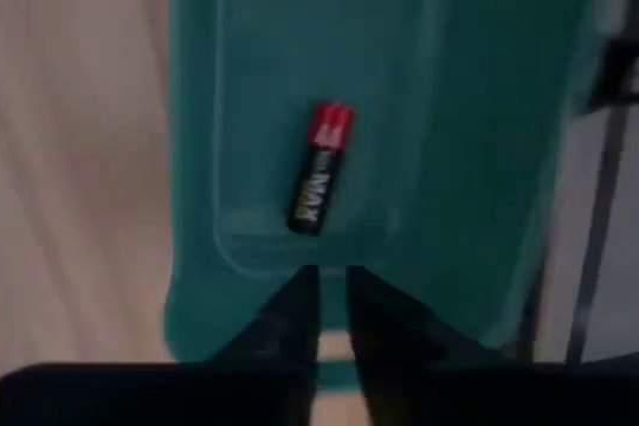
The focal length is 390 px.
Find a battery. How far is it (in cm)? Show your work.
Position in the image: (334, 116)
Endpoints: (301, 233), (338, 104)
Size in the image = √((338 − 301)² + (233 − 104)²) = 134 px
True size ≈ 5.0 cm
Depth = focal length × true size ÷ size in the image = 390 × 5.0 ÷ 134 = 14.6 cm
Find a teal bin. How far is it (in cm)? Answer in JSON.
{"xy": [458, 72], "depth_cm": 13.5}
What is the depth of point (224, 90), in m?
0.137
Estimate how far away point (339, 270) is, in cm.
16.2
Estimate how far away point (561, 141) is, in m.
0.103
